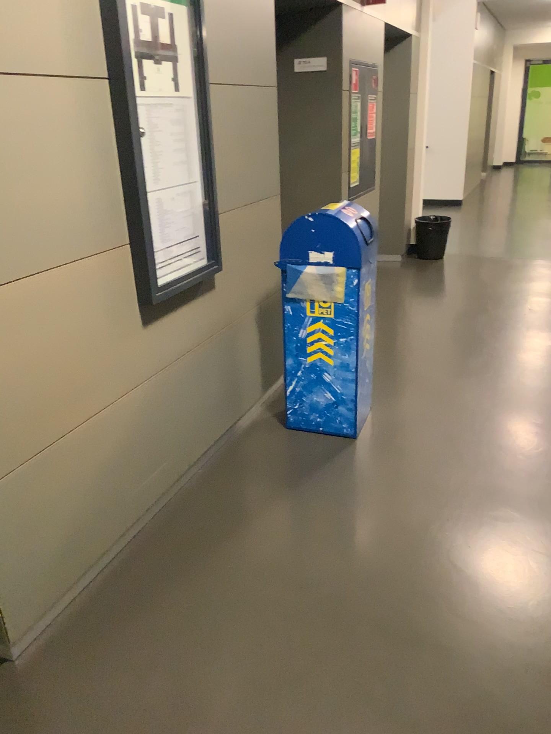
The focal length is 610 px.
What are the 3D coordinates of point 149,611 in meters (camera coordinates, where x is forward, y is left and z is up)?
(1.95, 0.40, -0.81)

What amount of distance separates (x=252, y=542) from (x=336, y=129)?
2.90 metres

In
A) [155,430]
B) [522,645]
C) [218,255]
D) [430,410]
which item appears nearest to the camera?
[522,645]

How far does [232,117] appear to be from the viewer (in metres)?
2.68

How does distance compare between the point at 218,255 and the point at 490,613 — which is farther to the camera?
the point at 218,255

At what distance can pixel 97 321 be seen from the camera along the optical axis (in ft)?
6.50

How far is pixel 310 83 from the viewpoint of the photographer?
3.95 metres

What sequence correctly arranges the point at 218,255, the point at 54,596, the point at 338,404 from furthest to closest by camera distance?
the point at 338,404
the point at 218,255
the point at 54,596

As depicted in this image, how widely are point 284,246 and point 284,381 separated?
713 mm

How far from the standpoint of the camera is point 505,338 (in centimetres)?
412

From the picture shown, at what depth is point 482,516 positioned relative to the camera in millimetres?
2355

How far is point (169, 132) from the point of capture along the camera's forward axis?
7.25 ft

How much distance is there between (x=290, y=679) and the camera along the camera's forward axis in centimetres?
171

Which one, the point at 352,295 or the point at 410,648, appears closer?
the point at 410,648

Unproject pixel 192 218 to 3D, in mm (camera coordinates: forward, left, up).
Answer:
(2451, 330, 567)

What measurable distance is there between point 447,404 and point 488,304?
186 cm

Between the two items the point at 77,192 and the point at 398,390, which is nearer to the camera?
the point at 77,192

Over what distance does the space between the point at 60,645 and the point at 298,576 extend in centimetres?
78

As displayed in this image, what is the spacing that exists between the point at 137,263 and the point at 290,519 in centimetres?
113

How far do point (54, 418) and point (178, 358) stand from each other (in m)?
0.73

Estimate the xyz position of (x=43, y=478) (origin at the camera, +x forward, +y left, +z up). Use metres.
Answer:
(1.82, 0.69, -0.36)

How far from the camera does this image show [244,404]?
10.4ft

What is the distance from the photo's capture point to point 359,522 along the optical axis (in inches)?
93.0
